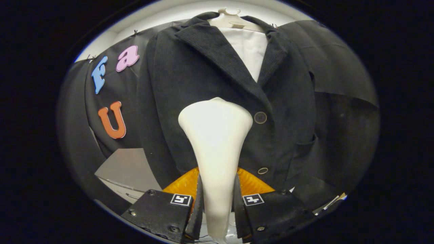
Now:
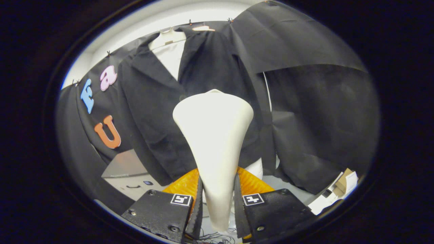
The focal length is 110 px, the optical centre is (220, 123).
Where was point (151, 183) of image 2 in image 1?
hidden
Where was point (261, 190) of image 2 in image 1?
on the gripper
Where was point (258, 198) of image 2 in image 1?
on the gripper
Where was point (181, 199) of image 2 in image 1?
on the gripper
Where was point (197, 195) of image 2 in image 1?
on the gripper
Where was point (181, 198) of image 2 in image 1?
on the gripper
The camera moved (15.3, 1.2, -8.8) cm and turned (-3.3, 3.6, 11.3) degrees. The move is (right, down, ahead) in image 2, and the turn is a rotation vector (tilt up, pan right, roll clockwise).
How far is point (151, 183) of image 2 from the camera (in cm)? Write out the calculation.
Match in image 1: hidden, so can't triangulate
Depth by eye ≈ 30.8 cm
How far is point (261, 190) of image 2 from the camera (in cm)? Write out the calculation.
Match in image 1: it moves with the camera, so can't triangulate
Depth by eye ≈ 7.4 cm
